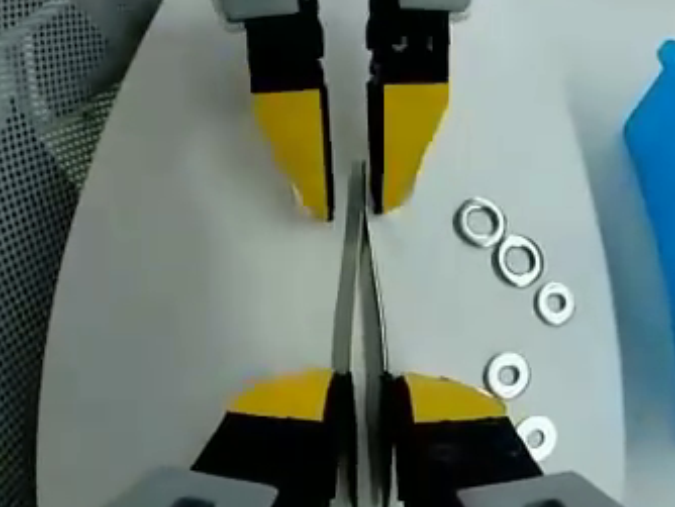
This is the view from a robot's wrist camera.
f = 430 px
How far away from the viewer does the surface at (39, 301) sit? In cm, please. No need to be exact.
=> 16
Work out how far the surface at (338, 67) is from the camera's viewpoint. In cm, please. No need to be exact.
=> 18
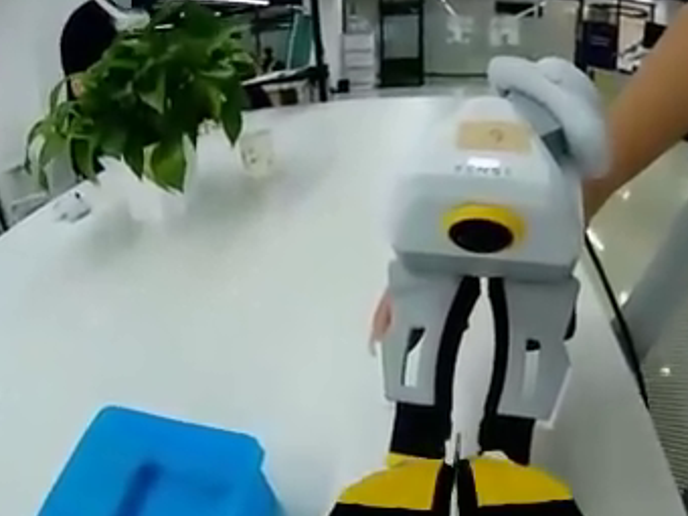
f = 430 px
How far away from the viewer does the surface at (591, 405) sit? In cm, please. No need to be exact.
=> 24
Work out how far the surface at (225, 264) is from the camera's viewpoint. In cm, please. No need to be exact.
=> 50
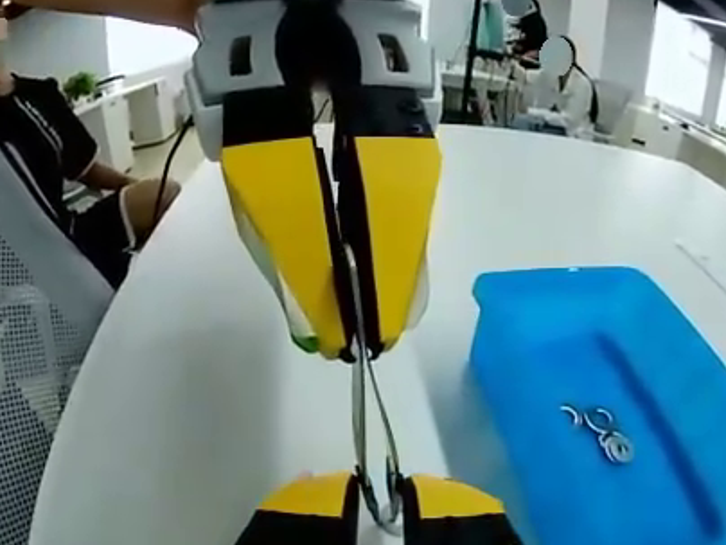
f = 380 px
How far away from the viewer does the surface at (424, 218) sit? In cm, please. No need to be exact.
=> 8
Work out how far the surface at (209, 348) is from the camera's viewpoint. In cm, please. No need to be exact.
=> 21
